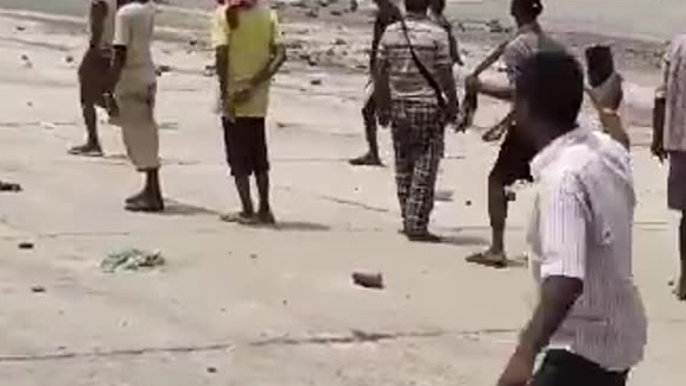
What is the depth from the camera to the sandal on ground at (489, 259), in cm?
1081.2
